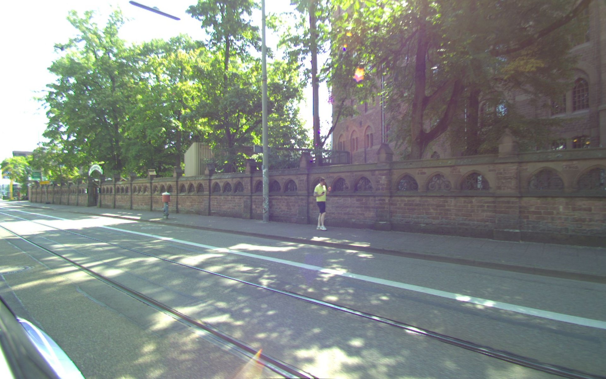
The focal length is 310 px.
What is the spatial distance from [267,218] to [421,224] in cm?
663

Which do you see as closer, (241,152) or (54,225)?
(54,225)

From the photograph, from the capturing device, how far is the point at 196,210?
18.0 metres

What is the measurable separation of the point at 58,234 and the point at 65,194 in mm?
32530

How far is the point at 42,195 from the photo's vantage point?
44.6 m

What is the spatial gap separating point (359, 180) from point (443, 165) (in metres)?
2.93

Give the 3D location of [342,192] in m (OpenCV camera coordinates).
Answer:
(1.62, 0.14, 11.61)

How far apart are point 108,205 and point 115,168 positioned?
7.88m

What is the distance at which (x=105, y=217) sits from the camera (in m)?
19.9

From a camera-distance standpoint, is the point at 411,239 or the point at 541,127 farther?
the point at 541,127

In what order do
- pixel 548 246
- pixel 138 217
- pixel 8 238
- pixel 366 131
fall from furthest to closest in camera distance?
1. pixel 366 131
2. pixel 138 217
3. pixel 8 238
4. pixel 548 246

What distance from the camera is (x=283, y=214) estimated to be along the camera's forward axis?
13.6m

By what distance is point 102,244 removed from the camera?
29.0 feet

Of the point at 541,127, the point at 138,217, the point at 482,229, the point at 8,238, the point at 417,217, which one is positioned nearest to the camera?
the point at 482,229

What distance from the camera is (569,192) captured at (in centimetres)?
743

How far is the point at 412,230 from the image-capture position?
9.84m

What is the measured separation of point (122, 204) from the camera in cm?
2532

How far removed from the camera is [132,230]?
40.9 ft

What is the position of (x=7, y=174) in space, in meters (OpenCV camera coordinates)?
(-64.77, -2.93, 70.03)

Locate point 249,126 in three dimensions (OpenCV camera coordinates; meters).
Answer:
(-3.10, -3.79, 19.79)

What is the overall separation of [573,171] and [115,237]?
12961 millimetres

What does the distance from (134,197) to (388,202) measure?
20308 mm
